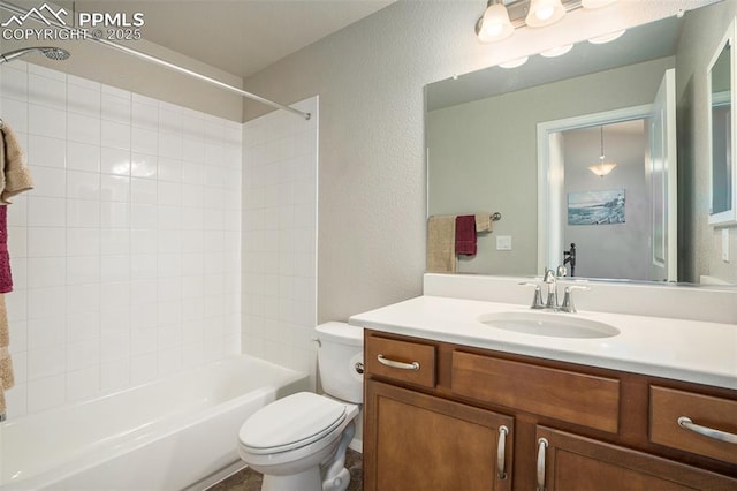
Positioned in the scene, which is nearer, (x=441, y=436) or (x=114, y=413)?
(x=441, y=436)

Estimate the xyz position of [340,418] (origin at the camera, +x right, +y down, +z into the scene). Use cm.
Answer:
(-12, 71, 147)

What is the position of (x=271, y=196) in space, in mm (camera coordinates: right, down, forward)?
(-666, -335, 2455)

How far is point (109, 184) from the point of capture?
2018mm

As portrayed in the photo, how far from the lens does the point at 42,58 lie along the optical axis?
1.79m

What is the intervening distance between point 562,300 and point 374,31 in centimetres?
162

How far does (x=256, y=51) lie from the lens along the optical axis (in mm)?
2281

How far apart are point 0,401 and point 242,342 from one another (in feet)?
4.80

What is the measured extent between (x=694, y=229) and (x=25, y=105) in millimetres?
2865

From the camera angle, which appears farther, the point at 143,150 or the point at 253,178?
the point at 253,178

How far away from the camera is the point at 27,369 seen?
175cm

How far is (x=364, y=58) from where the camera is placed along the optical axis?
196 cm

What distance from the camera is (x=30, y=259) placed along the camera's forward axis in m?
1.75

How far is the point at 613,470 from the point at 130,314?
7.70 ft

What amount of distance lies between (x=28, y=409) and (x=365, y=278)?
5.82 ft

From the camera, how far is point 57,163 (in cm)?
182

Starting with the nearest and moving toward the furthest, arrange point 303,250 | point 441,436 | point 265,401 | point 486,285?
point 441,436
point 486,285
point 265,401
point 303,250

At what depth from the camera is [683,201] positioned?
1214 mm

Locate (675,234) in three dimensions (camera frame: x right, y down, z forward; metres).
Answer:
(1.05, -0.04, 1.23)

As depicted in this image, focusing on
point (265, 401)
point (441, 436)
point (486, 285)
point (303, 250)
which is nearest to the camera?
point (441, 436)

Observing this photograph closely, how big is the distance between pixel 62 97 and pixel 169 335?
144 centimetres

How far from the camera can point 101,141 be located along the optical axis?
1.99 metres

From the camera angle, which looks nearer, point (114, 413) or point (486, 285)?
point (486, 285)
